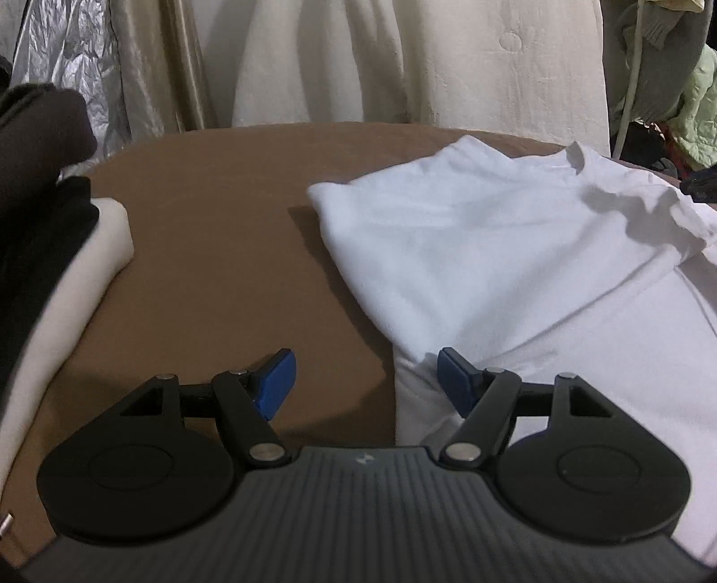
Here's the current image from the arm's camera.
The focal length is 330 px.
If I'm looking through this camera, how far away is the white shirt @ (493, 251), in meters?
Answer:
around 0.204 m
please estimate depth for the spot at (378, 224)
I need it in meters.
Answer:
around 0.223 m
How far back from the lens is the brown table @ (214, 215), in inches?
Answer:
around 10.6 in
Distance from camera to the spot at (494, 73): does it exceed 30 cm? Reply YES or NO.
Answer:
YES
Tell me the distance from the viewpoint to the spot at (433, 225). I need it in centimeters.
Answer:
around 22.5 cm
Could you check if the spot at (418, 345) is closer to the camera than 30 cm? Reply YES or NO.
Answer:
YES
